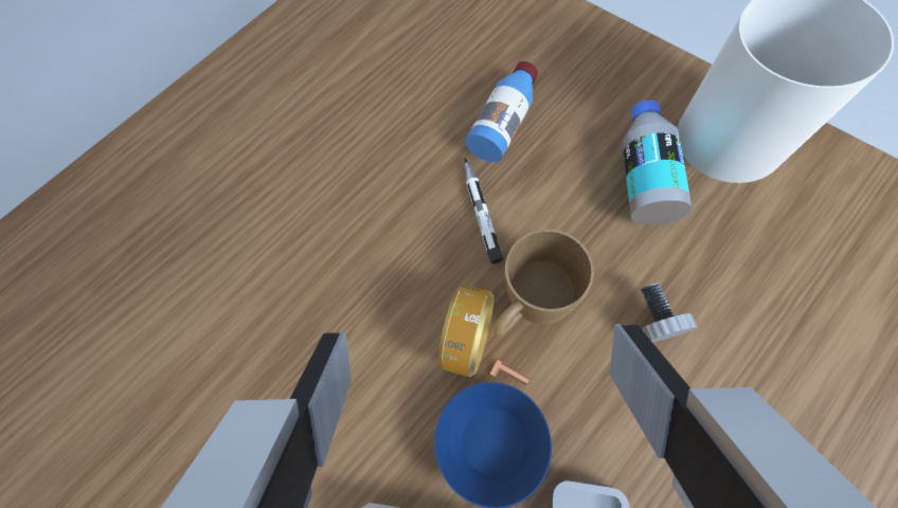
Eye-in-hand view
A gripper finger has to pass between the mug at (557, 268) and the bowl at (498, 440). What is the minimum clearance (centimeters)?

4.4

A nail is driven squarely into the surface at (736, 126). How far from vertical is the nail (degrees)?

90

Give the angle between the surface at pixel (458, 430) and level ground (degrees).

56

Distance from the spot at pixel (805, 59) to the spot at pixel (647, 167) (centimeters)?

19.7

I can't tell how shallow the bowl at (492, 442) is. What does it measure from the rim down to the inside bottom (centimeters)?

3.6

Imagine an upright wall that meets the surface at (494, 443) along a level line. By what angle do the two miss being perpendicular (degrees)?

0

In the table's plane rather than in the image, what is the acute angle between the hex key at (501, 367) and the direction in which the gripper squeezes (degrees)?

32

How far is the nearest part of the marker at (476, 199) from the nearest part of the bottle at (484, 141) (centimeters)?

1.1

